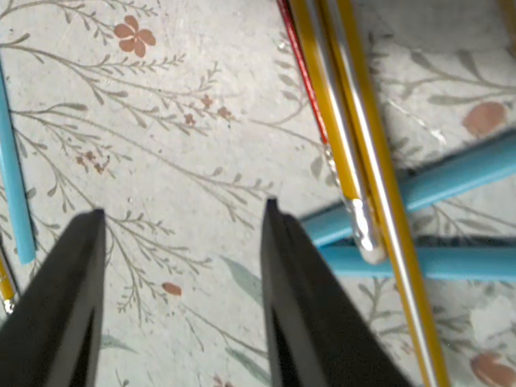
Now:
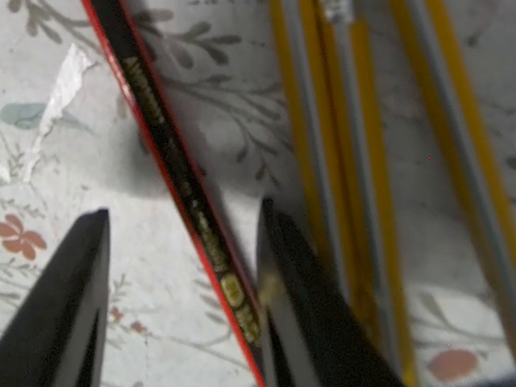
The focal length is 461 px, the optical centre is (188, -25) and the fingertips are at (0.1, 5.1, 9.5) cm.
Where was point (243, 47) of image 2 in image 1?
out of view
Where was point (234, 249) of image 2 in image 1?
[304, 25]
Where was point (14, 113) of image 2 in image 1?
out of view
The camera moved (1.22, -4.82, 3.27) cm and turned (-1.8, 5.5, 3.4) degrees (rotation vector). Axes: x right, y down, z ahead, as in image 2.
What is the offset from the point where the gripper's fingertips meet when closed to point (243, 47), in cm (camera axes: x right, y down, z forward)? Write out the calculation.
Match in image 1: out of view, so can't triangulate
Estimated depth ≈ 8.5 cm
Right of the camera = (x - centre x) × depth / focal length = (243 - 188) × 8.5 / 461 = 1.0 cm
Down from the camera = (y - centre y) × depth / focal length = (47 - (-25)) × 8.5 / 461 = 1.3 cm
From the fingertips = (right, down, depth) - fingertips = (1.0, 1.3, 8.5) - (0.1, 5.1, 9.5) = (0.9, -3.8, -1.0) cm
Would the fingertips close on that exact spot? no
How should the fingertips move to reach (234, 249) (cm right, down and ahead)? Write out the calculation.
Match in image 1: (304, 25)
Lens distortion: small
Without the rotation = (304, 25) rotated by (1.8, -5.5, -3.4) degrees = (260, 4)
Parallax in y = 4 - 249 = -245 px
Pixels from centre = 4 - (-25) = 29 px
Depth = (focal length × move down - pixels from centre × move ahead) / parallax = (461 × (-4.82) - 29 × 3.27) / (-245) = (-2222.02 - 94.83) / (-245) = -2316.85 / (-245) = 9.5 cm
Right of the camera ≈ 1.0 cm
Down from the camera ≈ 5.2 cm
From the fingertips = (right, down, depth) - fingertips = (1.0, 5.2, 9.5) - (0.1, 5.1, 9.5) = (0.9, 0.1, 0.0) cm
Would the fingertips close on that exact spot? yes
